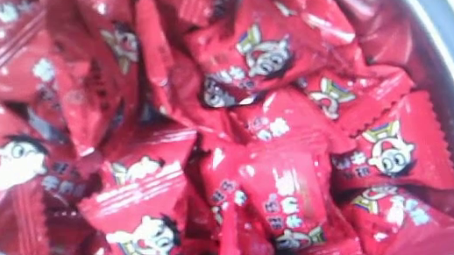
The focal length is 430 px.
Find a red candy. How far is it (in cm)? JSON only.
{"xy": [402, 149], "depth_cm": 12.4}
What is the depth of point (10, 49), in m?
0.102
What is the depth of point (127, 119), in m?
0.113
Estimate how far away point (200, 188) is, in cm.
12.2
